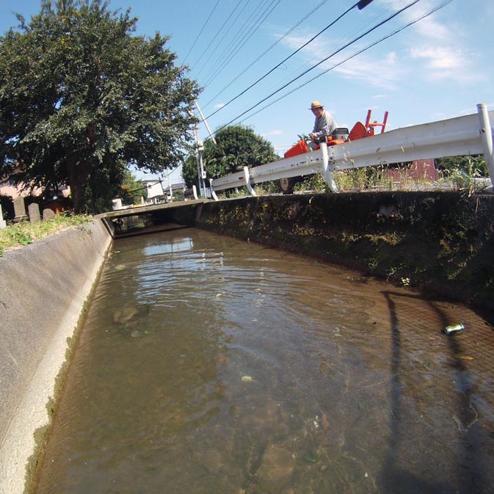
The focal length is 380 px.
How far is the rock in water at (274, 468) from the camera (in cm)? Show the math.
Opposite edges: (284, 447), (267, 491)
True span ≈ 26.7 cm
Apparent span = √((284 - 267)² + (491 - 447)²) = 47 px
Depth = focal length × true span / apparent span = 380 × 26.7 / 47 = 215.9 cm
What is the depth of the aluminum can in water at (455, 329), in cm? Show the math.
Opposite edges: (443, 331), (464, 325)
True span ≈ 19.2 cm
Apparent span = √((464 - 443)² + (331 - 325)²) = 22 px
Depth = focal length × true span / apparent span = 380 × 19.2 / 22 = 331.6 cm
